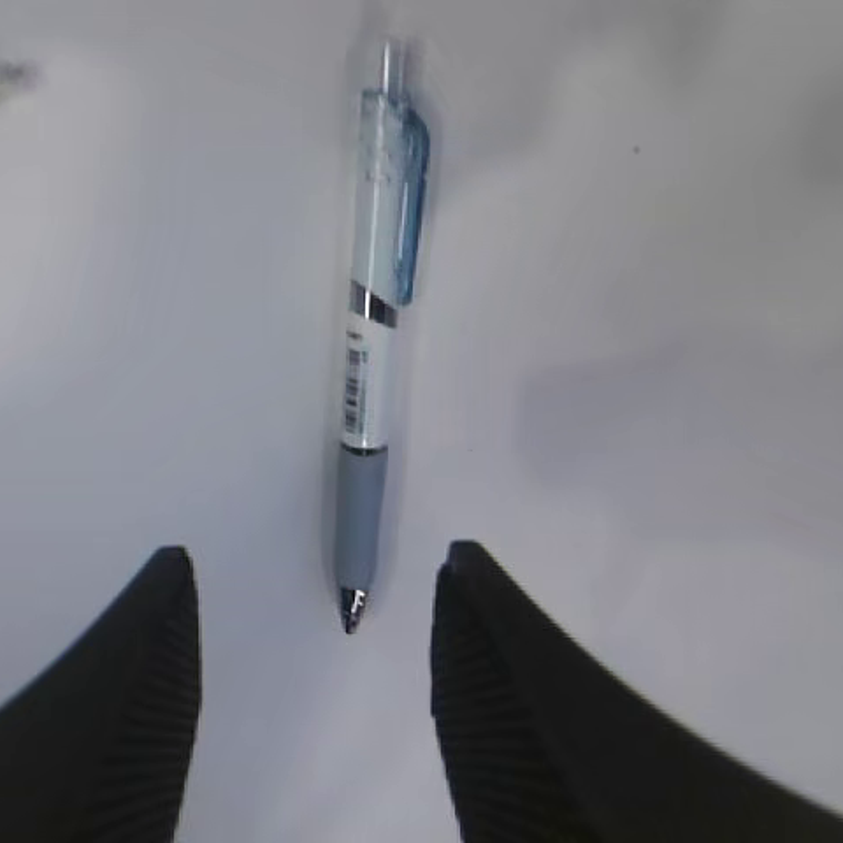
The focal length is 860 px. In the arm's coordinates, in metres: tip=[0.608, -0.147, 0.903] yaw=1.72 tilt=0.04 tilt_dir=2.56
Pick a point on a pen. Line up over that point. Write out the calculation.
Pen: at (394, 148)
Spot straight below the gripper: (295, 340)
Gap right in the image ≈ 0.022 m
Gap up in the image ≈ 0.045 m
Image right, in the arm's axes = (cos(yaw), sin(yaw)) = (cos(1.72), sin(1.72)) = (-0.149, 0.989)
Image up, in the arm's axes = (-sin(yaw), cos(yaw)) = (-0.989, -0.149)
Move = gap right × image right + gap up × image up = 0.022 × (-0.149, 0.989) + 0.045 × (-0.989, -0.149) = (-0.048, 0.015) m
New position = tip + move = (0.608, -0.147) + (-0.048, 0.015) = (0.560, -0.132) m
Length of the move = √((-0.048)² + 0.015²) = 0.050 m
Lined up already (within 0.02 m)? 0.050 ≥ 0.02, so no
